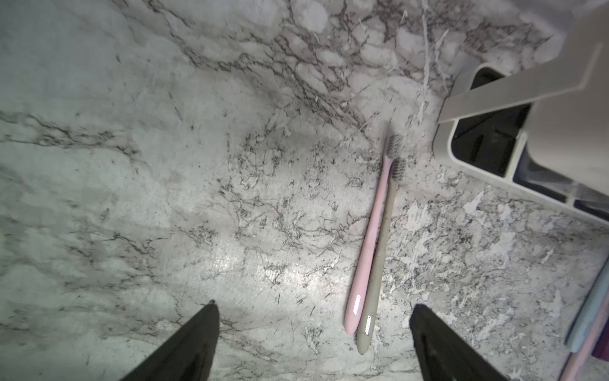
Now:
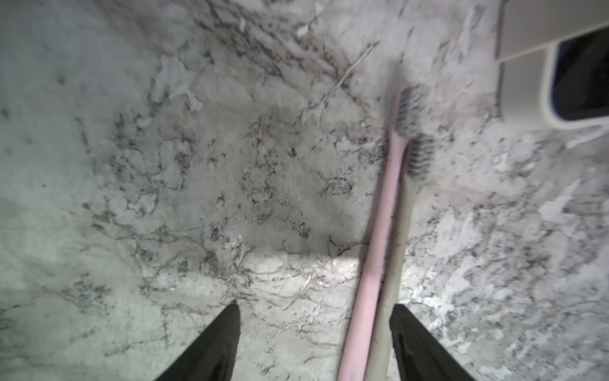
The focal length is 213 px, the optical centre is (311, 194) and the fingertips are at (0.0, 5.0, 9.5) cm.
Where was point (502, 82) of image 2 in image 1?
[435, 137]
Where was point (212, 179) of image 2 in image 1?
[289, 171]
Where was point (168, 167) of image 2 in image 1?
[267, 163]
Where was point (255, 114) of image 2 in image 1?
[317, 140]
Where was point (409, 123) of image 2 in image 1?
[393, 151]
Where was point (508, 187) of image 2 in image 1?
[445, 191]
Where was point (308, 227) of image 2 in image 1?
[337, 204]
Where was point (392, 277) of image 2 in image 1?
[382, 238]
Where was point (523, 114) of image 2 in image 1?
[441, 155]
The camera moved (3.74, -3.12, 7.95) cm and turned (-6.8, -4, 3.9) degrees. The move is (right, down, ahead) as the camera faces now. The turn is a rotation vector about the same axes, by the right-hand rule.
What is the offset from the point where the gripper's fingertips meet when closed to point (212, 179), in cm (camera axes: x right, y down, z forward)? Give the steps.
Same point in image 1: (289, 171)
Lens distortion: small
With the camera's turn undone = (289, 171) rotated by (6.8, 4, -3.9) degrees = (301, 146)
Parallax in x = 301 − 212 = 89 px
Pixels from centre = 301 − 311 = -10 px
Depth = (focal length × move right − pixels from centre × move ahead) ÷ parallax = (213 × 3.74 − (-10) × 7.95) ÷ 89 = (796.62 − (-79.5)) ÷ 89 = 876.12 ÷ 89 = 9.8 cm
Right of the camera = (x − centre x) × depth ÷ focal length = (212 − 311) × 9.8 ÷ 213 = -4.6 cm
Down from the camera = (y − centre y) × depth ÷ focal length = (179 − 194) × 9.8 ÷ 213 = -0.7 cm
From the fingertips = (right, down, depth) − fingertips = (-4.6, -0.7, 9.8) − (0.0, 5.0, 9.5) = (-4.6, -5.7, 0.3) cm
Between the fingers? no
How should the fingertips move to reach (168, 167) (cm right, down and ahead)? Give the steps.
Same point in image 1: (267, 163)
Lens distortion: small
With the camera's turn undone = (267, 163) rotated by (6.8, 4, -3.9) degrees = (279, 140)
Parallax in x = 279 − 168 = 111 px
Pixels from centre = 279 − 311 = -32 px
Depth = (focal length × move right − pixels from centre × move ahead) ÷ parallax = (213 × 3.74 − (-32) × 7.95) ÷ 111 = (796.62 − (-254.4)) ÷ 111 = 1051.02 ÷ 111 = 9.5 cm
Right of the camera = (x − centre x) × depth ÷ focal length = (168 − 311) × 9.5 ÷ 213 = -6.4 cm
Down from the camera = (y − centre y) × depth ÷ focal length = (167 − 194) × 9.5 ÷ 213 = -1.2 cm
From the fingertips = (right, down, depth) − fingertips = (-6.4, -1.2, 9.5) − (0.0, 5.0, 9.5) = (-6.4, -6.2, 0.0) cm
Between the fingers? no
